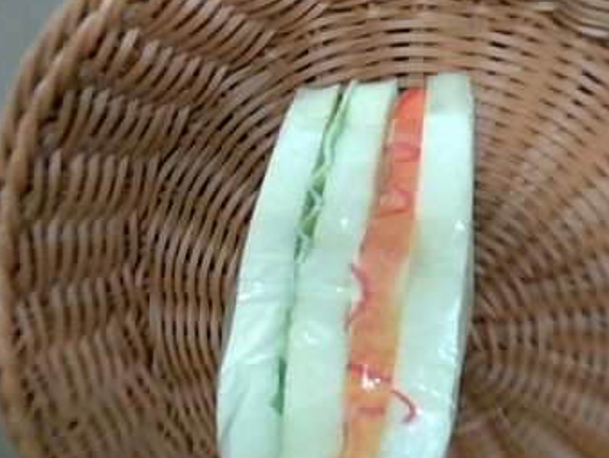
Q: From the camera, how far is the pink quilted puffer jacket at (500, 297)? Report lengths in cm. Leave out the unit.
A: can't see any pink quilted puffer jacket
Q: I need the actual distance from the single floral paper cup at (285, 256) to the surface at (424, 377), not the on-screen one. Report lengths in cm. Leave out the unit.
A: no single floral paper cup in this image
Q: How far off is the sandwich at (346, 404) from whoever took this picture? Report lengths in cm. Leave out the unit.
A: 14.0
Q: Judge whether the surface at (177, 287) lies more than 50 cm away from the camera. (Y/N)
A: N
